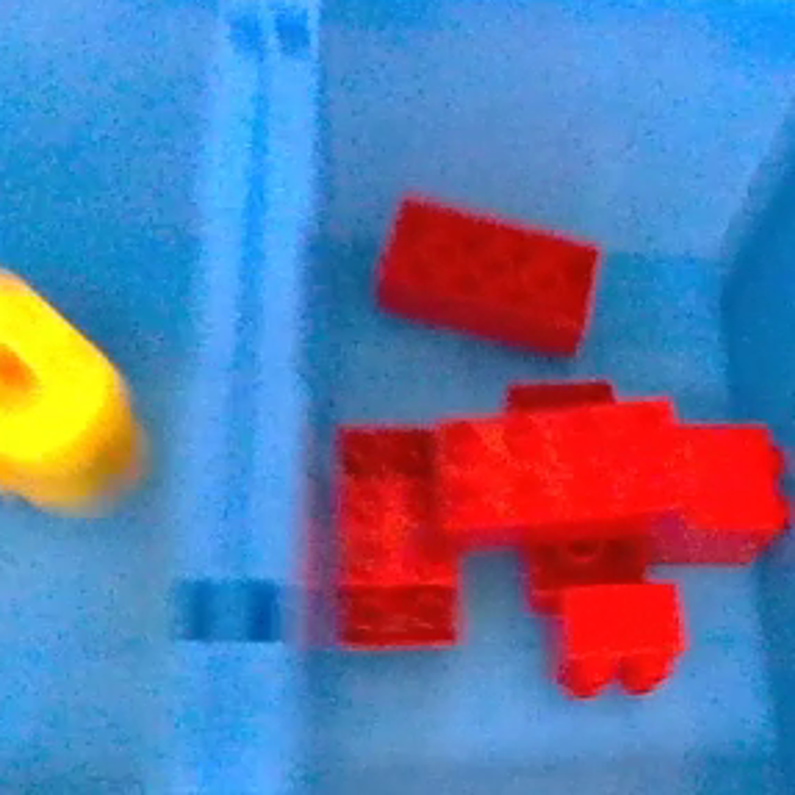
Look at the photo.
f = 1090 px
**Would nudging the camera rightward bring the blue bin near (145, 114) closer to the middle of the view?**
no

**After a quarter turn to the left, which edge would the blue bin near (145, 114) be closer to, the bottom or top?**
bottom

